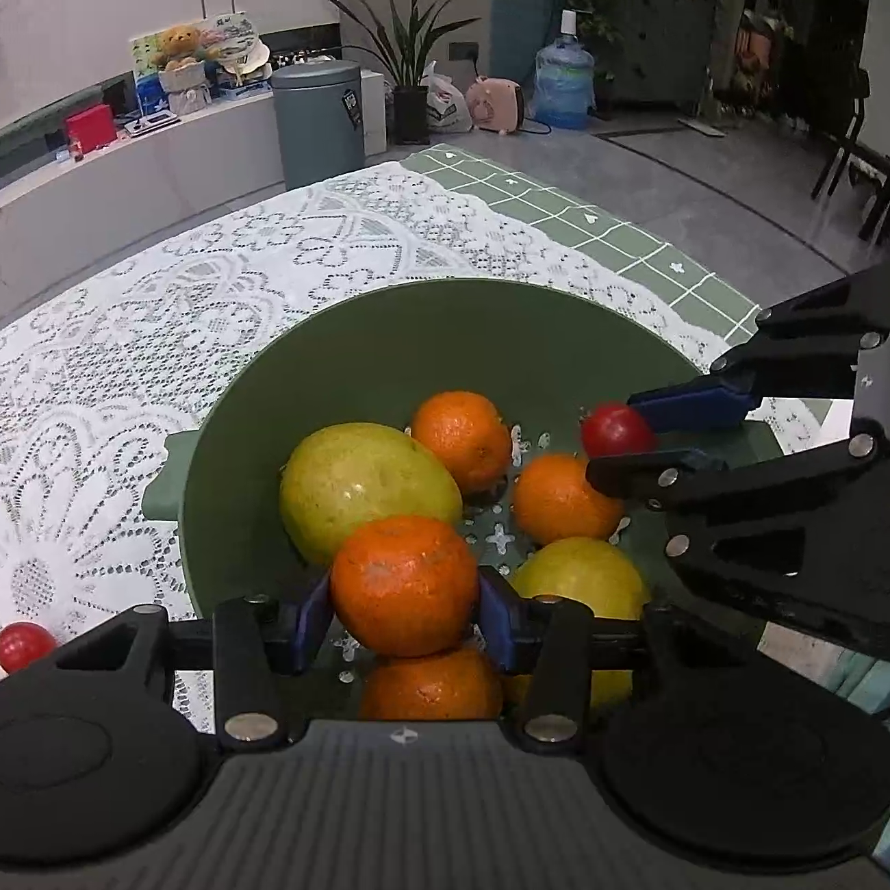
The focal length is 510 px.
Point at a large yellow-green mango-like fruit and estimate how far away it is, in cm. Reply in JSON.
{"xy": [367, 489], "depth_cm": 17.4}
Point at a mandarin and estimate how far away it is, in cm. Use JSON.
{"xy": [404, 593], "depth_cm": 12.9}
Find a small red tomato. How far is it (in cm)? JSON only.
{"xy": [613, 427], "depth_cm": 18.0}
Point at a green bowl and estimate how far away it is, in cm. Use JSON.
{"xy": [237, 437], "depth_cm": 17.6}
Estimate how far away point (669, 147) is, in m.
1.831
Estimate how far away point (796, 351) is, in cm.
12.2
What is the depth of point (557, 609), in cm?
10.2
